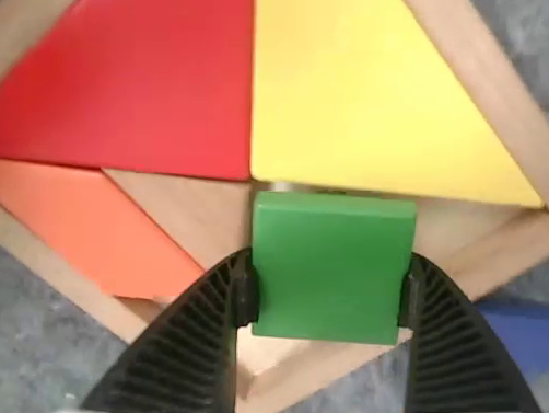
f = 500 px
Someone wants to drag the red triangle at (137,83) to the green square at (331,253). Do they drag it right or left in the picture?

right

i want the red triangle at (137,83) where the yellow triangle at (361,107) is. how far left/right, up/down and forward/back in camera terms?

48 mm right, 5 mm down, 1 mm forward

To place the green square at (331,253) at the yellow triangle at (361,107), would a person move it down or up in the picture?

up

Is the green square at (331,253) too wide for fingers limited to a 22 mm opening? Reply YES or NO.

YES

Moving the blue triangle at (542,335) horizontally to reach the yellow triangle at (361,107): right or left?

left

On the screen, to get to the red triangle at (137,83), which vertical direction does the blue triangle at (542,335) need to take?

up

